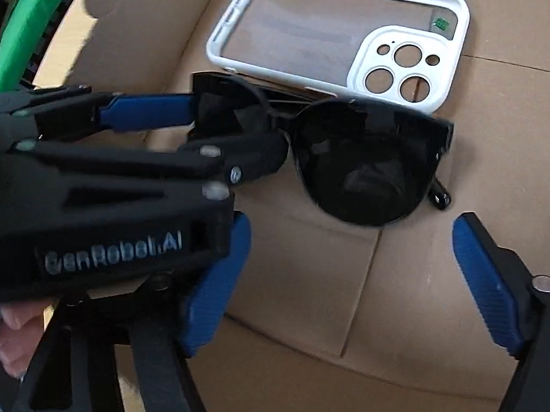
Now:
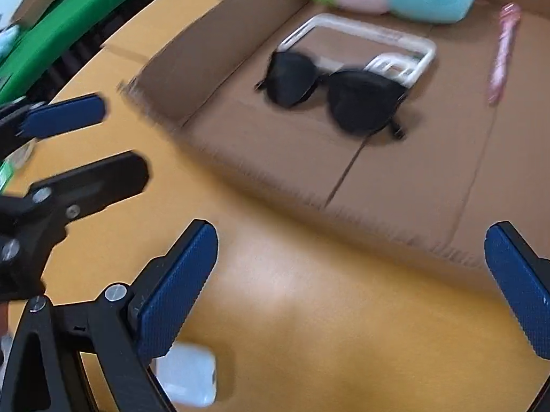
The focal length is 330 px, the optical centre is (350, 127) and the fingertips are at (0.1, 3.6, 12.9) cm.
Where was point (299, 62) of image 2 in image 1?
[237, 99]
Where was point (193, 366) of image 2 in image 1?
out of view
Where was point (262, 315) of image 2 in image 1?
out of view
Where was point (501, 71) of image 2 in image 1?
out of view
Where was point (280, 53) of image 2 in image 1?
[205, 74]
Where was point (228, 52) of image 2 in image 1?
[137, 75]
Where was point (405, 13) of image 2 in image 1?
out of view
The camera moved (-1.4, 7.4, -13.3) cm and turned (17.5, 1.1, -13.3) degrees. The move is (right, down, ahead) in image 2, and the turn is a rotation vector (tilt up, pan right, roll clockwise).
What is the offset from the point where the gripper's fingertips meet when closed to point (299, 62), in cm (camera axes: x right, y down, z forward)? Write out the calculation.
Match in image 1: (237, 99)
Lens distortion: small
Corrected for the turn = (237, 99) rotated by (-17.5, -1.1, 13.3) degrees = (227, 173)
Shift in y = 173 - 62 = 111 px
Pixels from centre = 173 - 127 = 46 px
Depth = (focal length · move down - pixels from centre · move ahead) / shift = (330 · 7.4 - 46 · (-13.3)) / 111 = (2442 - (-611.8)) / 111 = 3053.8 / 111 = 27.5 cm
Right of the camera ≈ -4.4 cm
Down from the camera ≈ -5.6 cm
From the fingertips = (right, down, depth) - fingertips = (-4.4, -5.6, 27.5) - (0.1, 3.6, 12.9) = (-4.5, -9.2, 14.6) cm
Would the fingertips close on that exact spot? no
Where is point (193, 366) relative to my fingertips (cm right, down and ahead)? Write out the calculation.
Match in image 1: out of view, so can't triangulate
Depth by eye ≈ 15.1 cm
Right of the camera ≈ -10.0 cm
Down from the camera ≈ 15.3 cm
From the fingertips = (right, down, depth) - fingertips = (-10.0, 15.3, 15.1) - (0.1, 3.6, 12.9) = (-10.1, 11.7, 2.2) cm
Would the fingertips close on that exact spot? no
